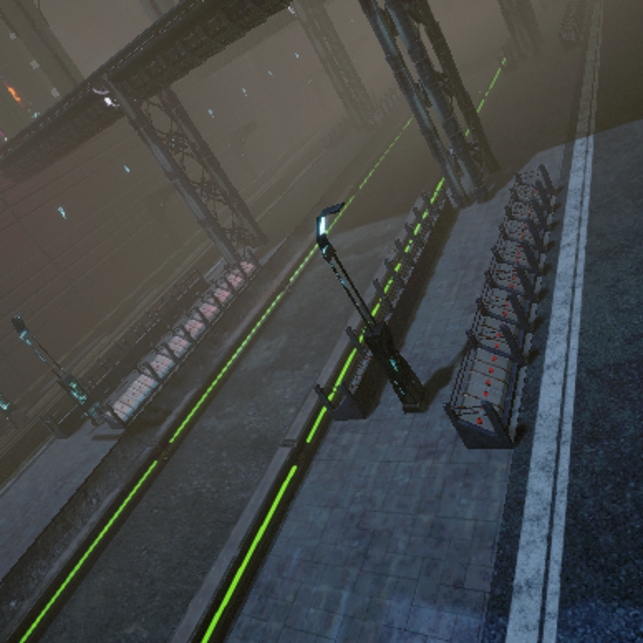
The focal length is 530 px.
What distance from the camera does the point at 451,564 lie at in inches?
396

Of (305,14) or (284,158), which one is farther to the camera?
(284,158)

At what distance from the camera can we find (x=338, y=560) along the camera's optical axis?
11352 mm

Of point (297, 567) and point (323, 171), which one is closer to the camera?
point (297, 567)

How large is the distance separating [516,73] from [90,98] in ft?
85.2

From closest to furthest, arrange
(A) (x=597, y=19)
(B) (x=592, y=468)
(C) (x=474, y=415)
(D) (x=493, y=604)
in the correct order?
(D) (x=493, y=604)
(B) (x=592, y=468)
(C) (x=474, y=415)
(A) (x=597, y=19)

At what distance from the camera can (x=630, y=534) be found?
8905mm

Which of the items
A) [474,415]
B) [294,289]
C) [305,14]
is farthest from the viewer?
[305,14]

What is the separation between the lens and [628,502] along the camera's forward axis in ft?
30.4

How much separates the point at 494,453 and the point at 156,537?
1073 cm

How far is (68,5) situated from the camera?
6254 centimetres

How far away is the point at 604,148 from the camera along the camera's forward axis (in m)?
19.1

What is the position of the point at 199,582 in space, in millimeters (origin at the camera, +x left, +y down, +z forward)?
(3126, 6538, 14457)

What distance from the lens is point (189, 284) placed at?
3236 centimetres

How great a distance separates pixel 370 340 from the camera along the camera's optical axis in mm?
12469

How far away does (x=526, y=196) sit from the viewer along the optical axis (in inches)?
703

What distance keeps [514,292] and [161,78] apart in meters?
18.1

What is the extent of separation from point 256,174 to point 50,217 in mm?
20215

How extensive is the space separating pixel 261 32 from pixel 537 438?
3925 centimetres

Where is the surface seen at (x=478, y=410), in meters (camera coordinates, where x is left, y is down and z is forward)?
(-3.33, 1.81, 11.71)

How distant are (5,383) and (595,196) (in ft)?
104

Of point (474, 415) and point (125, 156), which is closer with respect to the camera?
point (474, 415)

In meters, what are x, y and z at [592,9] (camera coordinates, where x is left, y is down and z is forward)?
(-19.74, -22.81, 36.34)
